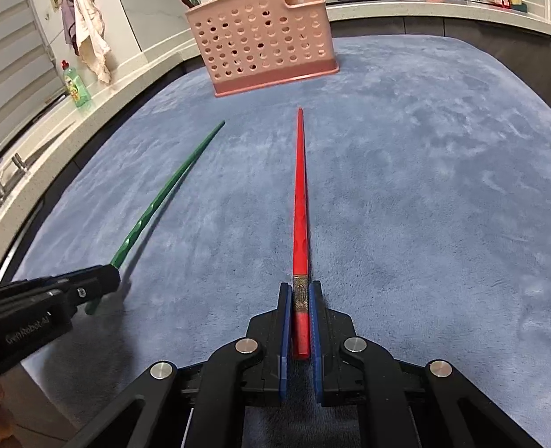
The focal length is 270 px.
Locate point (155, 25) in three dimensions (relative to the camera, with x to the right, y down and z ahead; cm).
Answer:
(-47.2, -73.5, 76.5)

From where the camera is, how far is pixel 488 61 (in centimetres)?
27.2

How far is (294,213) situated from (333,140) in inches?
3.25

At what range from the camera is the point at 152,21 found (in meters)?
0.745

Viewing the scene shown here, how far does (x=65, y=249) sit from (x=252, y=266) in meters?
0.236

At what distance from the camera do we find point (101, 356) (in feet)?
0.465

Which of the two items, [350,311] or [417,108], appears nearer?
[350,311]

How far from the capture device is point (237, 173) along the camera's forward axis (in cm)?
22.2

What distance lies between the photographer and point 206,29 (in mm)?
297

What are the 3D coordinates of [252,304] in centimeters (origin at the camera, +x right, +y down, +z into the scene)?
(-1.3, 4.2, 14.1)

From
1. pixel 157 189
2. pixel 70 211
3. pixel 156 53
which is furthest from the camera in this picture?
pixel 156 53

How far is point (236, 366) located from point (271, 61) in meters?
0.362

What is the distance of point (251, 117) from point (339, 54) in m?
0.235

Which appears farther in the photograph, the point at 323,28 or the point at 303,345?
the point at 323,28

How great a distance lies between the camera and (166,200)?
22.8 cm

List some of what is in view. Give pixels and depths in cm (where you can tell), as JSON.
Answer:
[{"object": "hanging cloth", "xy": [89, 32]}, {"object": "basket", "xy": [265, 41], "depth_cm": 30.1}, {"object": "green dish-soap bottle", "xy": [74, 85]}, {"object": "green chopstick", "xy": [159, 197], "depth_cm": 21.9}, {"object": "blue plush mat", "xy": [455, 200], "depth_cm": 14.4}, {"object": "red chopstick", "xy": [300, 200], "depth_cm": 17.0}]

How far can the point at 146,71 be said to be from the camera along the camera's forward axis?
598 millimetres

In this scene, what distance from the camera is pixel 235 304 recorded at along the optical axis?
0.472 ft
